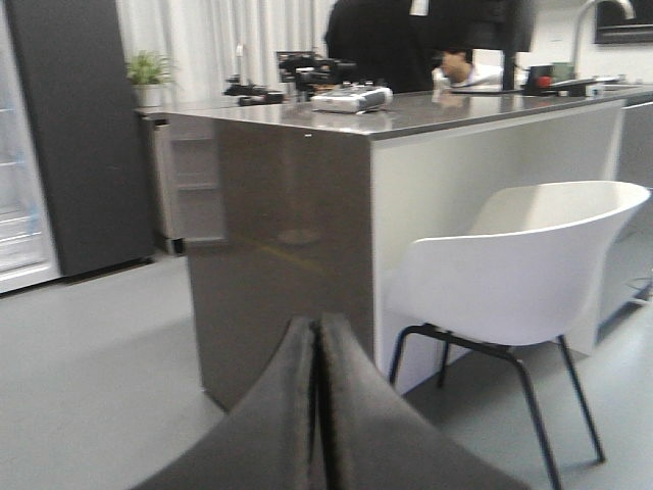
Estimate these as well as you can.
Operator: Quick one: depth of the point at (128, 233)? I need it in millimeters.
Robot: Somewhere near 2735 mm.
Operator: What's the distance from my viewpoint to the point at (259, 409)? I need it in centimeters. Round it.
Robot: Approximately 8 cm.
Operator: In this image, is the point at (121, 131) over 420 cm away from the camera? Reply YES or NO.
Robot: NO
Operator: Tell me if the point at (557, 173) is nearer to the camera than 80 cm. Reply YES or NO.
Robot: NO
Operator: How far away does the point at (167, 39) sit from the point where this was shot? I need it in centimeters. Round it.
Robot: 327 cm.
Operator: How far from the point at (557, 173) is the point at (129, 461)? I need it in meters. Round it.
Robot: 1.58 m or so.
